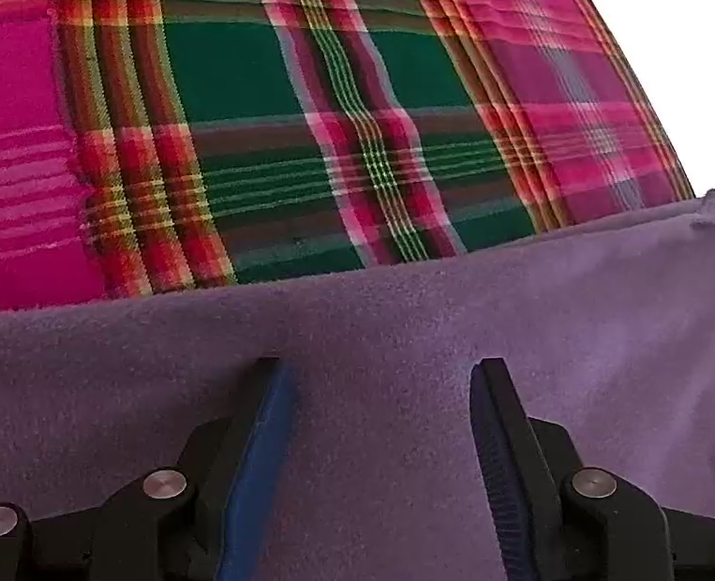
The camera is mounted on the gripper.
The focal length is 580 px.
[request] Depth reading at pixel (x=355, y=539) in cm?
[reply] Its depth is about 12.3 centimetres.
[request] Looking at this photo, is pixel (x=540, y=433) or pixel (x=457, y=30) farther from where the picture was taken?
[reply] Pixel (x=457, y=30) sits farther back.
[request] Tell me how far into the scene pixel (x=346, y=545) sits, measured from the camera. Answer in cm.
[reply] About 12.1 centimetres from the camera.
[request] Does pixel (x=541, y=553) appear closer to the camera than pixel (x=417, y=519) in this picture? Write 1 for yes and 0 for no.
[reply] 1
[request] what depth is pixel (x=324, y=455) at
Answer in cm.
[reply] Around 12.6 centimetres.
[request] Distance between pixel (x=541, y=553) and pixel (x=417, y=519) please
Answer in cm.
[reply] They're about 6.2 centimetres apart.
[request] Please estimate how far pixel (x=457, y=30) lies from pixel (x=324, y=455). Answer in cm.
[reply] 16.6 centimetres or so.
